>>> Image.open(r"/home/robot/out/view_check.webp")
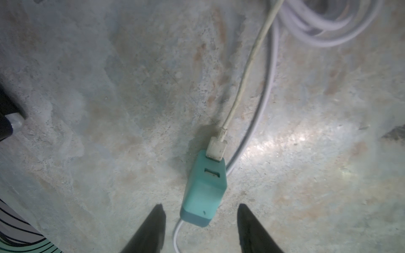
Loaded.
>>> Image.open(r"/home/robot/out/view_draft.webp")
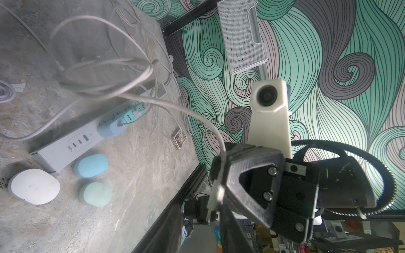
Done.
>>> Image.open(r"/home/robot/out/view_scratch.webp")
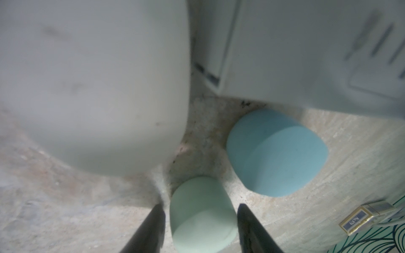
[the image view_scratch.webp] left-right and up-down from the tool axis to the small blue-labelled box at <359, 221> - right: 0.28 m, down: 0.16 m
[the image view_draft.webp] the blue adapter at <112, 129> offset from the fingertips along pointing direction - 0.21 m
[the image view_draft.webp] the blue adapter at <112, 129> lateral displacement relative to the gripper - left: 0.19 m
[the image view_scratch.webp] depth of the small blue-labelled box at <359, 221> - 0.25 m
